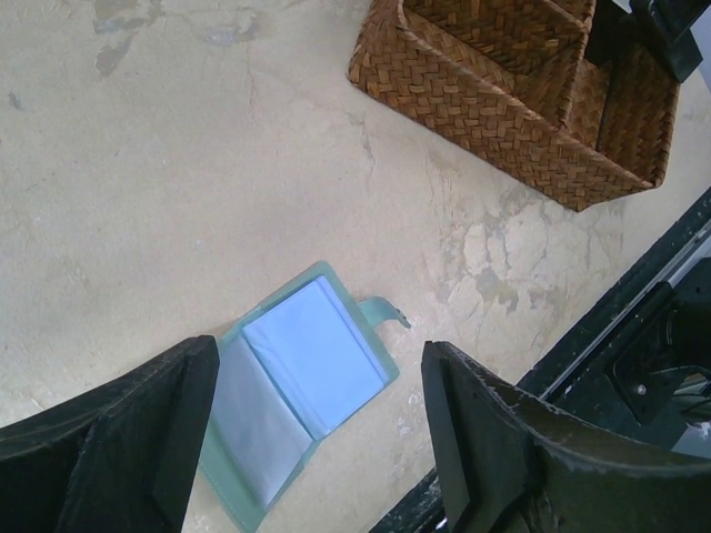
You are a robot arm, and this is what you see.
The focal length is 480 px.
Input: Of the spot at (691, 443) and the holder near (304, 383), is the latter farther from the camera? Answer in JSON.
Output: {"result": false}
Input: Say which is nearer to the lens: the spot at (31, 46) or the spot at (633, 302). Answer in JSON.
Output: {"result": "spot at (31, 46)"}
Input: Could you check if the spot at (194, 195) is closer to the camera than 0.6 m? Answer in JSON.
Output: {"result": true}
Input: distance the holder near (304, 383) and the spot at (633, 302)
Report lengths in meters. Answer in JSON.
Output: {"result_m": 0.344}
